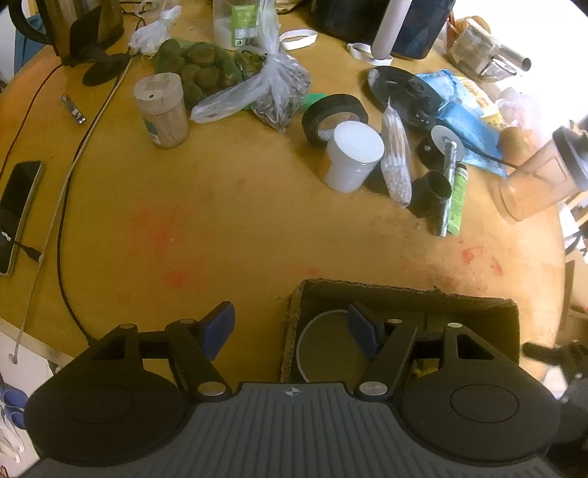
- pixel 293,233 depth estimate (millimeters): 218
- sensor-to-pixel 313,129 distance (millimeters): 234
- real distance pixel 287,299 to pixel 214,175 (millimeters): 129
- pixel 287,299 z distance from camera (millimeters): 205
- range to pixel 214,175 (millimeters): 221
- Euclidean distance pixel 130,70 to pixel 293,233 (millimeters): 376
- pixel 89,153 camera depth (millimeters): 210
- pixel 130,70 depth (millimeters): 257
